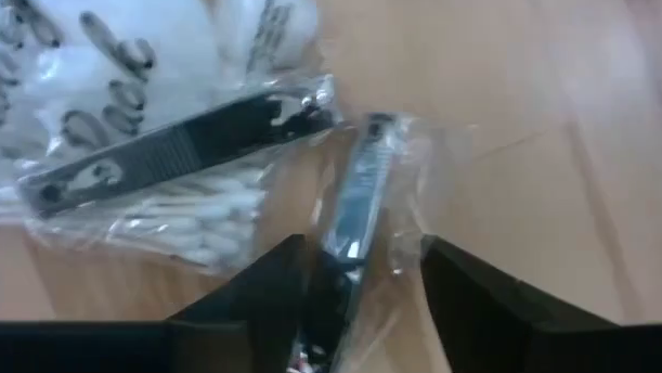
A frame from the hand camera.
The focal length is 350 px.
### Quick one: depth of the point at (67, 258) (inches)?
Maybe 4.3 in.

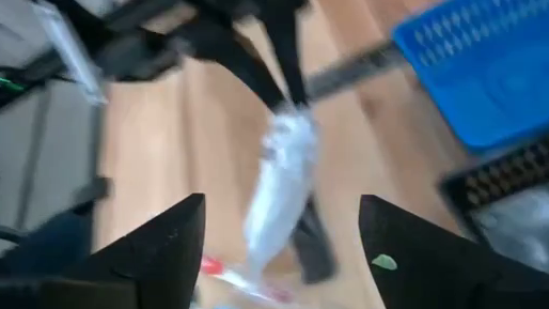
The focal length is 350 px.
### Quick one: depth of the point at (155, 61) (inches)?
Maybe 8.6 in.

